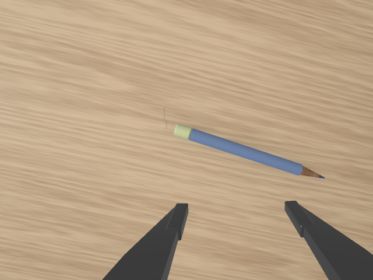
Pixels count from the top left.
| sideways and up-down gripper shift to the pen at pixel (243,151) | right: 0.3 inches, up: 1.2 inches |
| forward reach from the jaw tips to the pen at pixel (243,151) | 1.1 inches |
